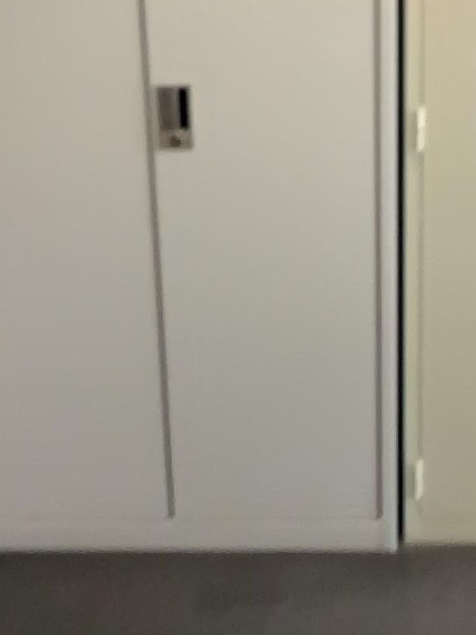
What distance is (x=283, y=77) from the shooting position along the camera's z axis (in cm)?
252

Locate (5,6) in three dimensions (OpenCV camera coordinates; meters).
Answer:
(-0.46, -0.62, 2.53)

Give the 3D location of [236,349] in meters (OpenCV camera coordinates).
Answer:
(0.00, 0.07, 2.75)

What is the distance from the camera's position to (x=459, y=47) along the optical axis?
249 centimetres

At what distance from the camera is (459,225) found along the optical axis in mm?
2626

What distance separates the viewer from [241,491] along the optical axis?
2.88 metres

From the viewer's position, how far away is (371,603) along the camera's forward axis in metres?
2.68

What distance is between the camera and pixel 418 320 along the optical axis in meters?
2.71

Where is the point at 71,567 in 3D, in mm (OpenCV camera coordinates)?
(-358, 538, 2856)

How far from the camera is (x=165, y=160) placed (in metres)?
2.61

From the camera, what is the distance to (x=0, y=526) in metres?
2.98

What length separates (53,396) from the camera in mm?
2848
